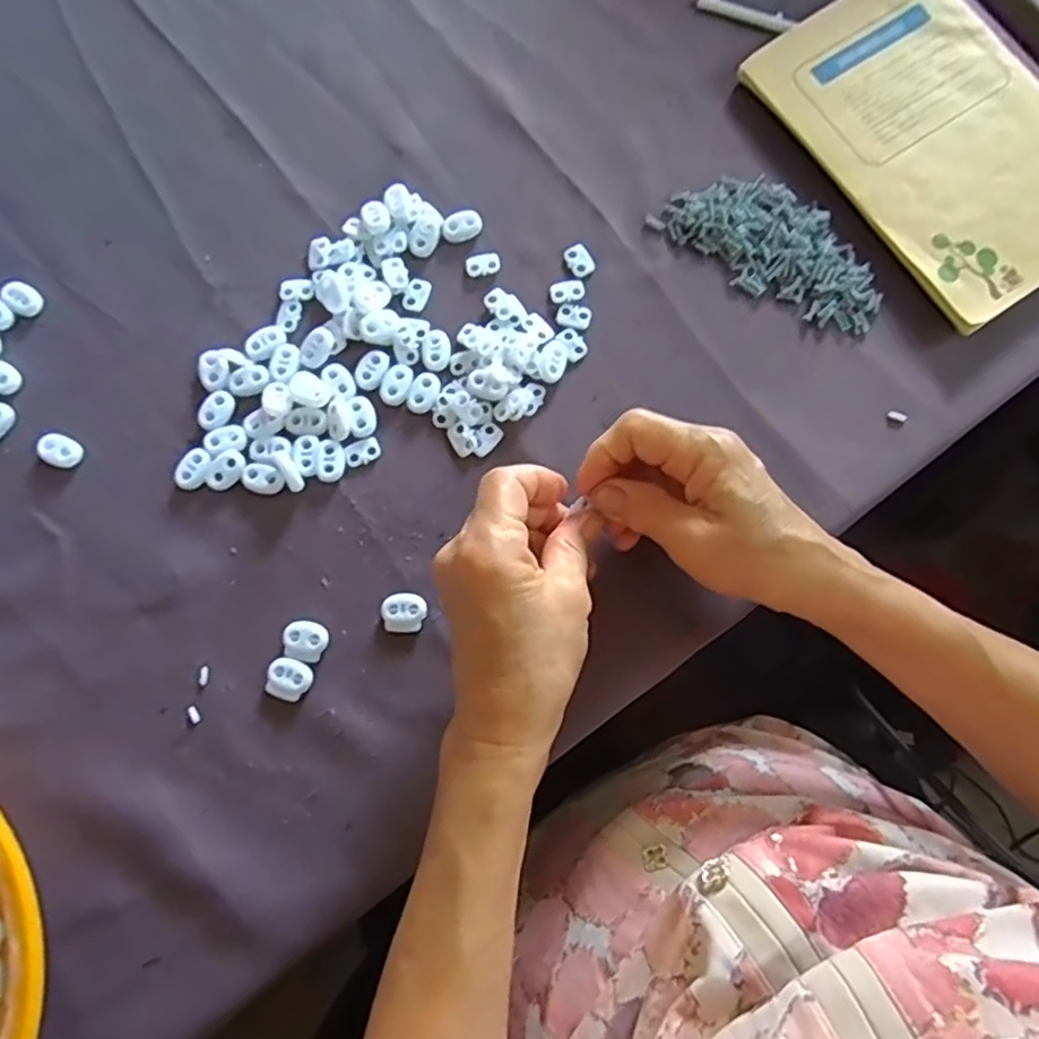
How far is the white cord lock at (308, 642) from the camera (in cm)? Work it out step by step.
Edges: (282, 641), (329, 641)
Real span ≈ 2.4 cm
Span in the image = 329 - 282 = 47 px
Focal length ≈ 700 px
Distance = focal length * real span / span in the image = 700 * 2.4 / 47 = 35.7 cm
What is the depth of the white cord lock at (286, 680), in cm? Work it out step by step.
Edges: (265, 680), (314, 680)
Real span ≈ 2.4 cm
Span in the image = 314 - 265 = 49 px
Distance = focal length * real span / span in the image = 700 * 2.4 / 49 = 34.3 cm
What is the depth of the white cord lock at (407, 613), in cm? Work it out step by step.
Edges: (379, 613), (428, 613)
Real span ≈ 2.5 cm
Span in the image = 428 - 379 = 49 px
Distance = focal length * real span / span in the image = 700 * 2.5 / 49 = 35.7 cm
